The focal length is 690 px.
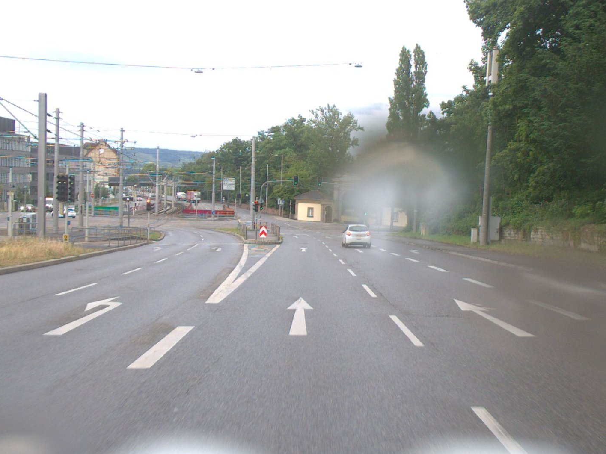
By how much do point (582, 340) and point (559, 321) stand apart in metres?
1.66

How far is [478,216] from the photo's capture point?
167ft

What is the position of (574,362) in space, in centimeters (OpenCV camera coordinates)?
(298, 142, 746)

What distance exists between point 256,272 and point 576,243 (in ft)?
57.1

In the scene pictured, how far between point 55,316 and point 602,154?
1730 centimetres

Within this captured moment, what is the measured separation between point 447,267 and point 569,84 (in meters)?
7.52

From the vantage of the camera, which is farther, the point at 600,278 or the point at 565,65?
the point at 565,65

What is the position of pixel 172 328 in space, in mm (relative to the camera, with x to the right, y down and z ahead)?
(-1811, 1354, 9699)

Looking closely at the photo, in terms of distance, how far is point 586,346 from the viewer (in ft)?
27.4

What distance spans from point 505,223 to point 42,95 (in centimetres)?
2730

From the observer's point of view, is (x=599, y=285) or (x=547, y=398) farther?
(x=599, y=285)

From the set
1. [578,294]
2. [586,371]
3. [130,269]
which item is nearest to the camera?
[586,371]

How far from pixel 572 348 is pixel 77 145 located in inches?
2341

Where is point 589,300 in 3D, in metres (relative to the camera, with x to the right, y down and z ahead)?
(5.63, 1.38, 13.34)

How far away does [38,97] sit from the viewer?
32775 mm

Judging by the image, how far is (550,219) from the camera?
3433 centimetres

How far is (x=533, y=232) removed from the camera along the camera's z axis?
124 feet

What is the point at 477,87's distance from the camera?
167 ft

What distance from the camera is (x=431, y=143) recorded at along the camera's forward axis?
190ft

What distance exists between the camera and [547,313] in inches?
456

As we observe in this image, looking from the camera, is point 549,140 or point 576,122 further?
point 549,140

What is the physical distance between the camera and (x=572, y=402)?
5.82 m

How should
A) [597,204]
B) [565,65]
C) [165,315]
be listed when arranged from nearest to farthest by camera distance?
[165,315] < [565,65] < [597,204]
